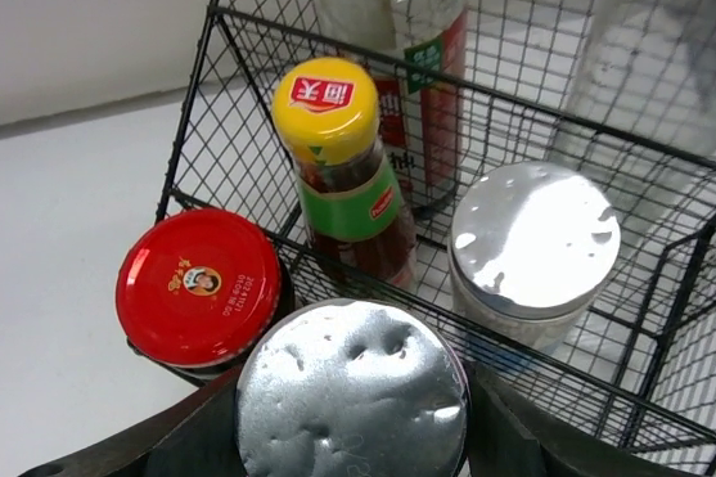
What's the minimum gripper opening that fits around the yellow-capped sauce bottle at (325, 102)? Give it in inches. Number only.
1.4

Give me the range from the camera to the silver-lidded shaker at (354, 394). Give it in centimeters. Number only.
11.8

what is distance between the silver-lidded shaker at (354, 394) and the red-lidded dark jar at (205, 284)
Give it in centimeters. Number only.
10.3

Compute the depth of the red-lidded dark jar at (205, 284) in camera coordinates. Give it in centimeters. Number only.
19.6

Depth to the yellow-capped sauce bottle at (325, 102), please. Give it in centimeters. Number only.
15.2

